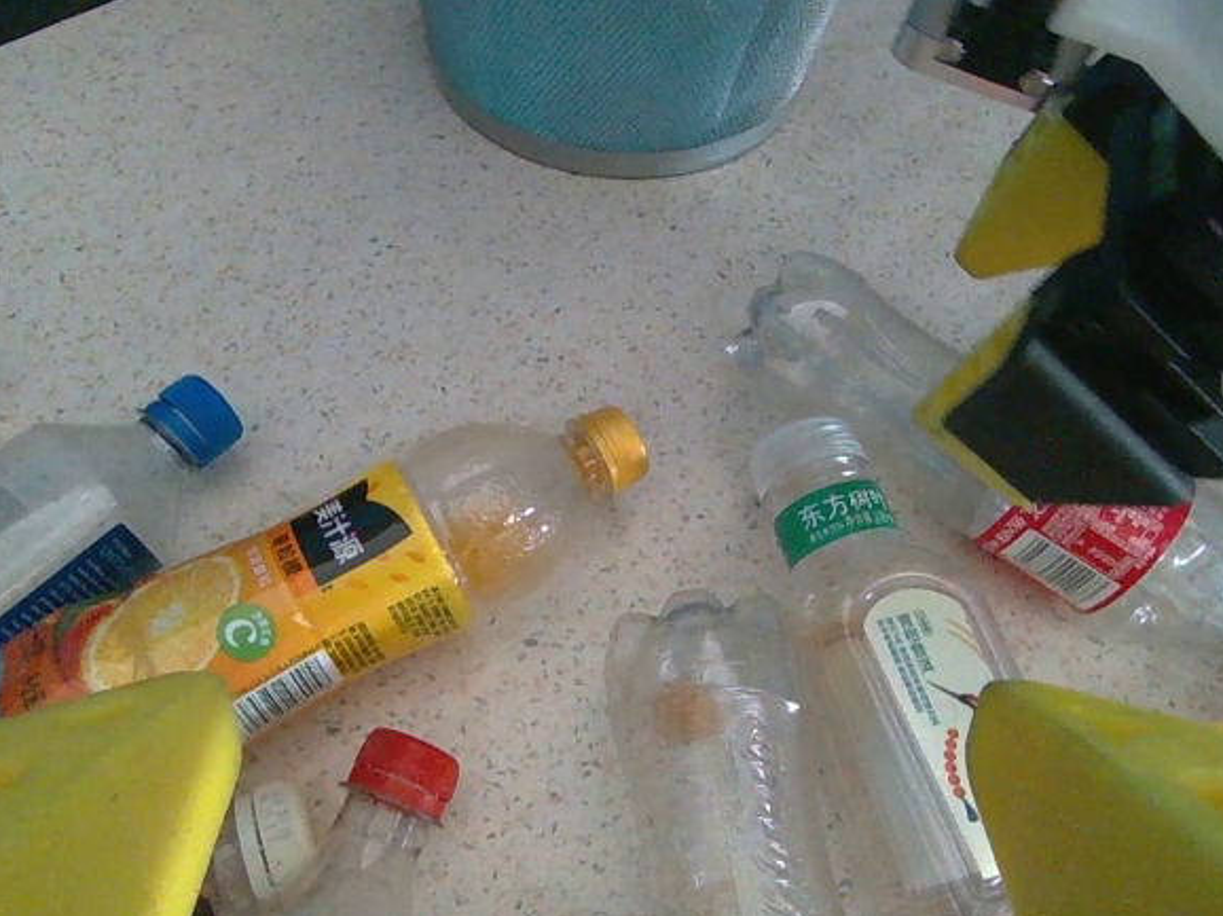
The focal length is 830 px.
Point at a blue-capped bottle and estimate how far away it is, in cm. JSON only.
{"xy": [64, 517], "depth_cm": 25.7}
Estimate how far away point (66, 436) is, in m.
0.271
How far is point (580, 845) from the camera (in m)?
0.261
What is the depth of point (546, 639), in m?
0.295
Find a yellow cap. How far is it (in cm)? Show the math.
Position in the image: (610, 430)
Edge pixels: (594, 410), (638, 480)
Size in pixels = sqrt((638 - 594)**2 + (480 - 410)**2) = 83 px
True size ~ 2.9 cm
Distance from the camera = focal length * true size / size in pixels = 830 * 2.9 / 83 = 29.0 cm
